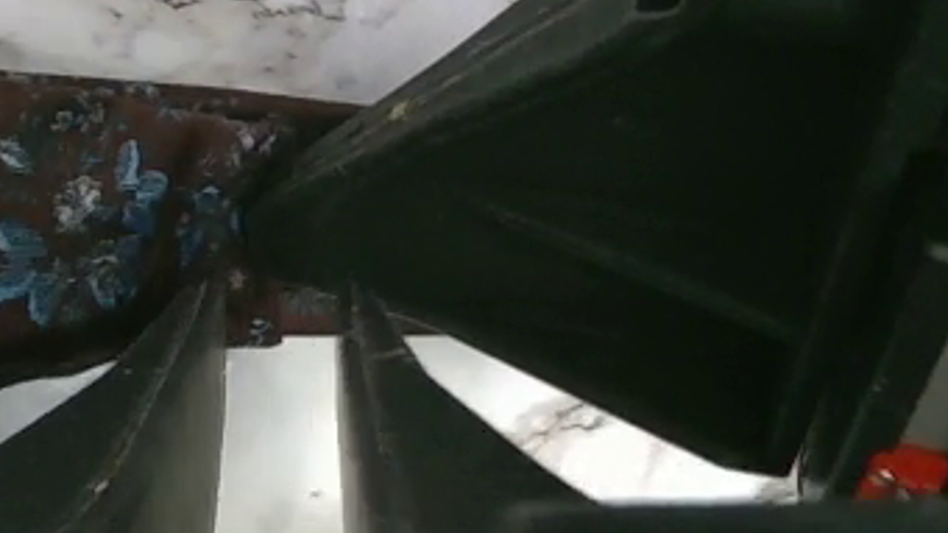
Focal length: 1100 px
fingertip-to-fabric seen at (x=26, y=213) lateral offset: left by 3 cm
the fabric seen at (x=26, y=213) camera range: 14 cm
